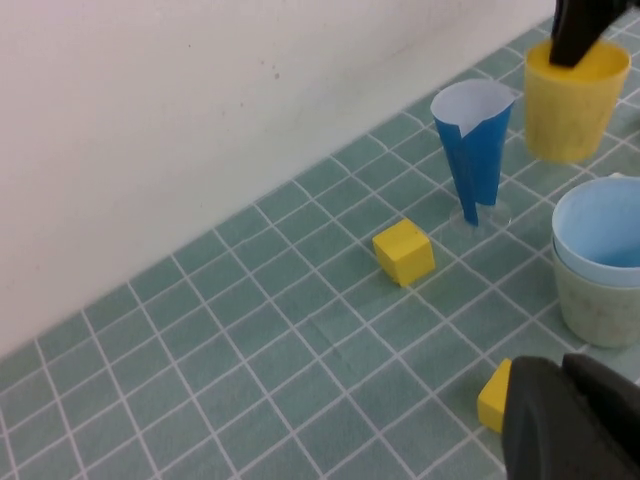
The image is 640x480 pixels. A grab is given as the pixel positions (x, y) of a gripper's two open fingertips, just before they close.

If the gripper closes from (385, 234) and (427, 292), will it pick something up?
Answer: Yes

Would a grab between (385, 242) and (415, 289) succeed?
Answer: Yes

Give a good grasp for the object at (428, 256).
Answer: [[368, 246], [448, 275]]

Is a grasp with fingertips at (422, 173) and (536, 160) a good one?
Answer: No

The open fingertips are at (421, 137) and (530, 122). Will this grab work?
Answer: Yes

